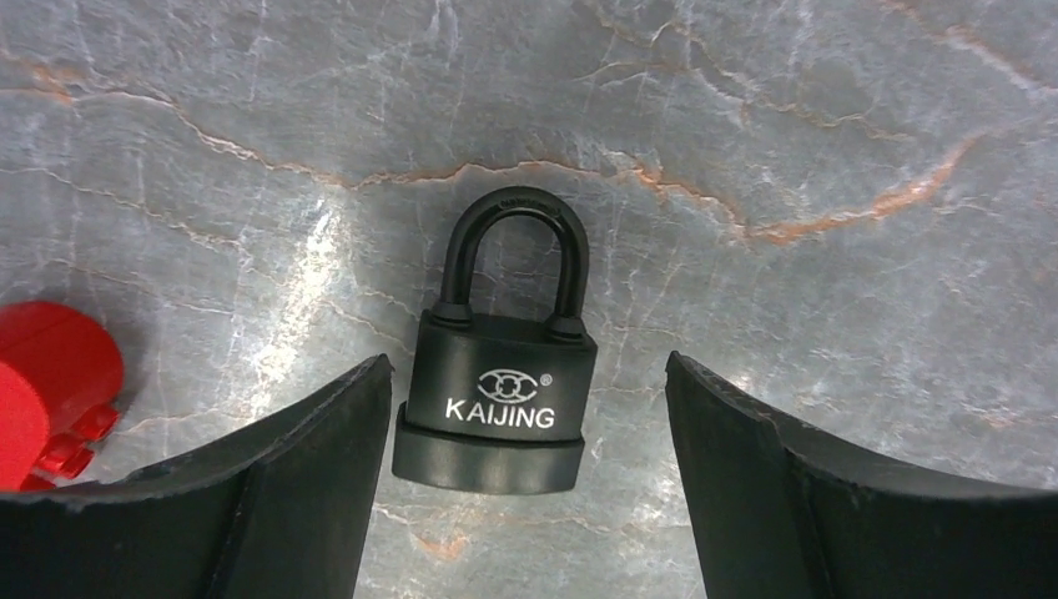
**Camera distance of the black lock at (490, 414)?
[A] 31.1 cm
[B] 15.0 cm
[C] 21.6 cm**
B

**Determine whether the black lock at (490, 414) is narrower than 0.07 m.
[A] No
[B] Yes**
B

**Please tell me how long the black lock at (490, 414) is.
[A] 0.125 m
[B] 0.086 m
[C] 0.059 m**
B

